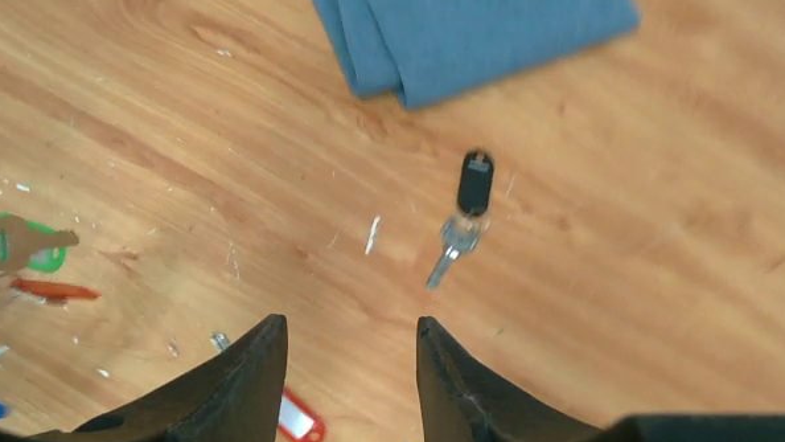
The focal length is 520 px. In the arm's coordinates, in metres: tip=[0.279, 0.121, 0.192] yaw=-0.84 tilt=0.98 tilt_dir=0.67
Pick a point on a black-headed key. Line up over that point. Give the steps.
Black-headed key: pixel (473, 187)
Going straight down, the gripper lands at: (333, 322)
Gap right in the picture ≈ 0.093 m
Gap up in the picture ≈ 0.091 m
Picture right, in the arm's axes = (cos(yaw), sin(yaw)) = (cos(-0.84), sin(-0.84)) = (0.667, -0.745)
Picture up, in the arm's axes = (-sin(yaw), cos(yaw)) = (0.745, 0.667)
Move = gap right × picture right + gap up × picture up = 0.093 × (0.667, -0.745) + 0.091 × (0.745, 0.667) = (0.130, -0.009) m
Target = tip + move = (0.279, 0.121) + (0.130, -0.009) = (0.409, 0.112) m
Length of the move = √(0.130² + (-0.009)²) = 0.130 m
Lined up already (within 0.02 m)? 0.130 ≥ 0.02, so no
